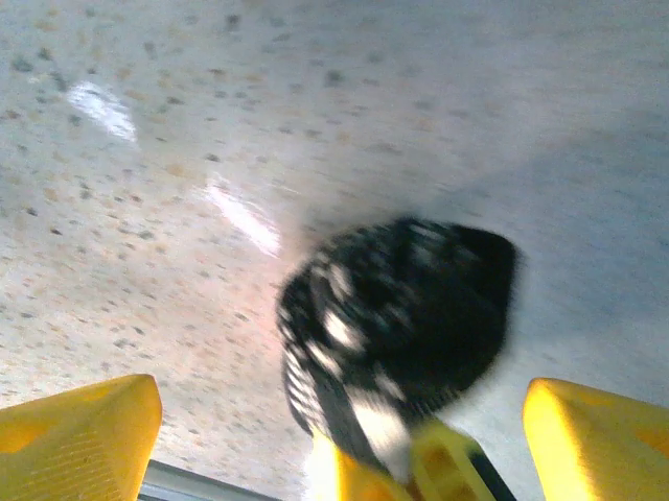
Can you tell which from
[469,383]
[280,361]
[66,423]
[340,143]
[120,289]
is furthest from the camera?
[280,361]

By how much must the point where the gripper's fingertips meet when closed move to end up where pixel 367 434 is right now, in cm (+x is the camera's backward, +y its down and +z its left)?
(-1.4, 1.5, -0.7)

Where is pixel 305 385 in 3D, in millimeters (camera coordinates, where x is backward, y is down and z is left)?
(-112, 37, 8)

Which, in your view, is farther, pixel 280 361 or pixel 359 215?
pixel 280 361

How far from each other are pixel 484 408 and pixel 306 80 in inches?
7.97

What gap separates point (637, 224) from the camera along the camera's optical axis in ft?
0.513

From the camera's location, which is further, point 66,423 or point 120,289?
point 120,289

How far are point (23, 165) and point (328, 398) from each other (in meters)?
0.103

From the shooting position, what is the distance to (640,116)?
12.7cm

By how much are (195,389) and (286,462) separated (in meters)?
0.088

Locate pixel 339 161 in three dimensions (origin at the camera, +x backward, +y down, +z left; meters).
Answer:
(-0.122, -0.027, -0.001)

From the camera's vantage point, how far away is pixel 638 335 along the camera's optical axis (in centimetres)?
20.4

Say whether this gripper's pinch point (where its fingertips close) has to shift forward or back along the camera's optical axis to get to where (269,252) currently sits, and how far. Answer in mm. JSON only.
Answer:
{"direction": "forward", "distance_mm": 46}

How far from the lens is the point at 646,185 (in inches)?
5.70

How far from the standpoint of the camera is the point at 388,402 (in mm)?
96

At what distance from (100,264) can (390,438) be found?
105mm

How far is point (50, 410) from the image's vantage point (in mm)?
73

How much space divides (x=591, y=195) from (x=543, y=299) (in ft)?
0.169

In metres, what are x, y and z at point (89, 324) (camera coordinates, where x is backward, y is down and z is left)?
(-0.147, 0.027, 0.089)

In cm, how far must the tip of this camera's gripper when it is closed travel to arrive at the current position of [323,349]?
1.6

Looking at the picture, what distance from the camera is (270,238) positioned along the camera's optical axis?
0.445 feet

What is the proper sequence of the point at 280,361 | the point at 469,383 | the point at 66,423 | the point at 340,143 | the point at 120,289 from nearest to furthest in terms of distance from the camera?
1. the point at 66,423
2. the point at 469,383
3. the point at 340,143
4. the point at 120,289
5. the point at 280,361

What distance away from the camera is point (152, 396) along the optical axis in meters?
0.090

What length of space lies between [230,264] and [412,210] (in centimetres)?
6.5

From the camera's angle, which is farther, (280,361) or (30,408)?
(280,361)

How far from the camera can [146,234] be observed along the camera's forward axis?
0.418ft

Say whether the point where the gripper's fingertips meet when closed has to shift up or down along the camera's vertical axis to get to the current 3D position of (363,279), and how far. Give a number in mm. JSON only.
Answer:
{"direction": "up", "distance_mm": 27}
